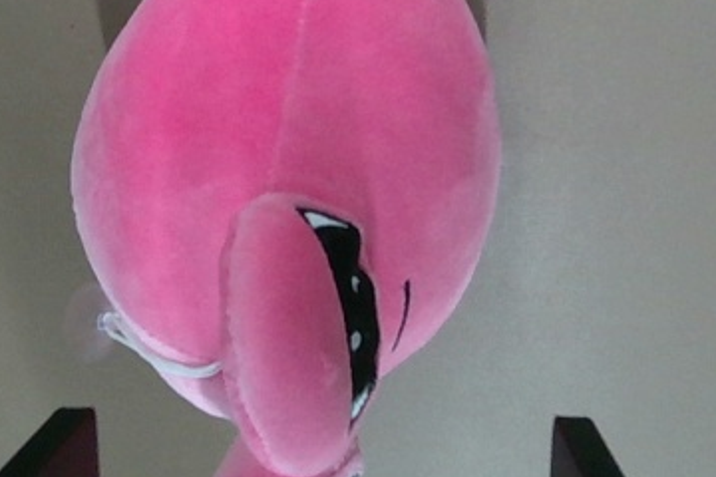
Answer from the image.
How far must the fingertips go to be at the toy (cm)? Round it. Answer in JSON.
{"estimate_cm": 7}
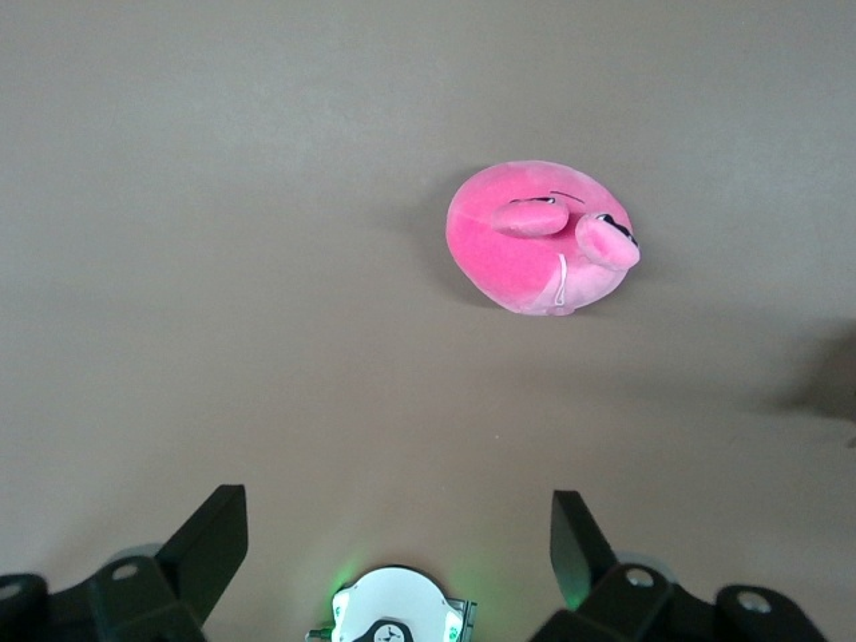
How far must the fingertips go to be at the toy at (539, 234) (cm)? Round it. Answer in JSON.
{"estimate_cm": 30}
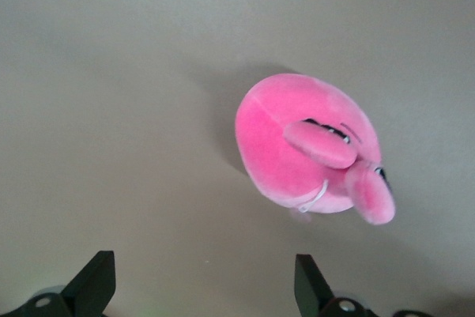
How far must the fingertips go to be at the toy (cm)? Round it. Answer in JSON.
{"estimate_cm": 13}
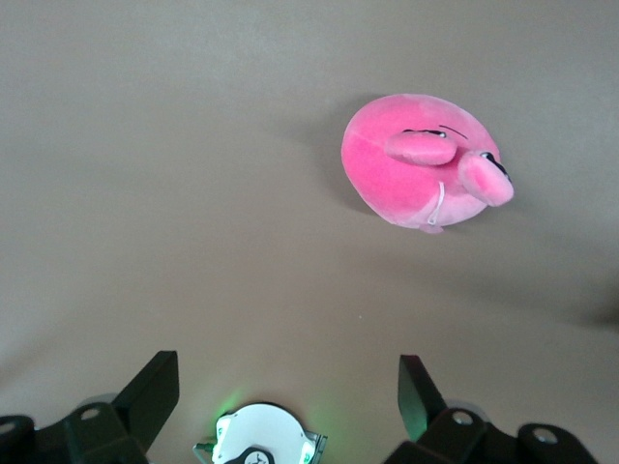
How far must the fingertips go to be at the toy at (420, 159) (cm)? Round it. Answer in JSON.
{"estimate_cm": 23}
